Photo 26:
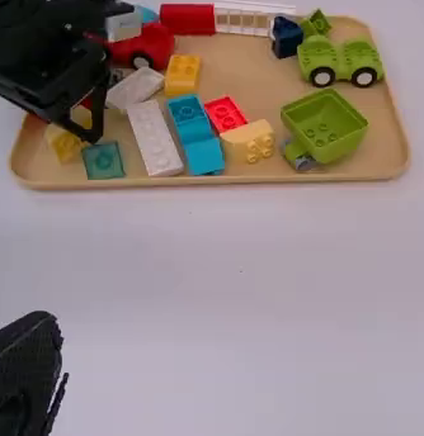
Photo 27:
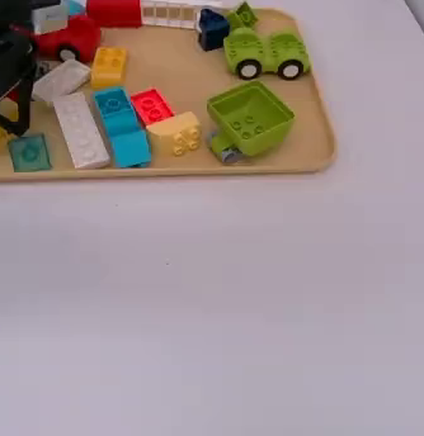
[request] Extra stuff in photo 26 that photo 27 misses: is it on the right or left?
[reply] Left.
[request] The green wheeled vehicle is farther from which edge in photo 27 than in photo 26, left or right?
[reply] Right.
